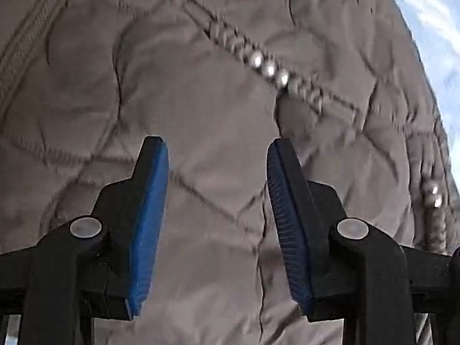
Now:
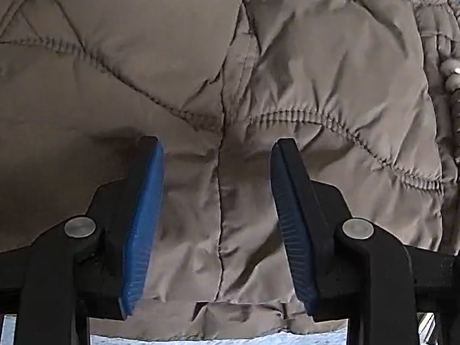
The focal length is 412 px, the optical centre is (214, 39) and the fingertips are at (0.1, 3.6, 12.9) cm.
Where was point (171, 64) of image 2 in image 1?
[230, 183]
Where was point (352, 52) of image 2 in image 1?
[358, 180]
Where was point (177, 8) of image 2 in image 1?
[235, 139]
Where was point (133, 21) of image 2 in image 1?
[204, 149]
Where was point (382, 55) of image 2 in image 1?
[379, 182]
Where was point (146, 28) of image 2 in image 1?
[213, 154]
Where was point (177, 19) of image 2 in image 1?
[235, 147]
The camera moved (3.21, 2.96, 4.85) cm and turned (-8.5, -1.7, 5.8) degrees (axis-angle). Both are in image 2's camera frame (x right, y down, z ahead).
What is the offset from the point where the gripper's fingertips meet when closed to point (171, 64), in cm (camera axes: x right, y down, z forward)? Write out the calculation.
Match in image 1: (230, 183)
Lens distortion: small
Without the rotation = (230, 183) rotated by (8.5, 1.7, -5.8) degrees = (252, 115)
Shift in x = 252 - 171 = 81 px
Pixels from centre = 252 - 214 = 38 px
Depth = (focal length * move right - pixels from centre * move ahead) / shift = (412 * 3.21 - 38 * 4.85) / 81 = (1322.52 - 184.3) / 81 = 1138.22 / 81 = 14.1 cm
Right of the camera = (x - centre x) * depth / focal length = (171 - 214) * 14.1 / 412 = -1.5 cm
Down from the camera = (y - centre y) * depth / focal length = (64 - 39) * 14.1 / 412 = 0.9 cm
Offset = (right, down, depth) - fingertips = (-1.5, 0.9, 14.1) - (0.1, 3.6, 12.9) = (-1.6, -2.7, 1.2) cm
Between the fingers? no
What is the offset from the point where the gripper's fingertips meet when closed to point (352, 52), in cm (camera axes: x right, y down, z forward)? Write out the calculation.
Match in image 1: (358, 180)
Lens distortion: too large to triangulate
Estimated depth: about 15.5 cm
Right of the camera: about 5.4 cm
Down from the camera: about 0.5 cm
Offset = (right, down, depth) - fingertips = (5.4, 0.5, 15.5) - (0.1, 3.6, 12.9) = (5.3, -3.1, 2.6) cm
Between the fingers? no
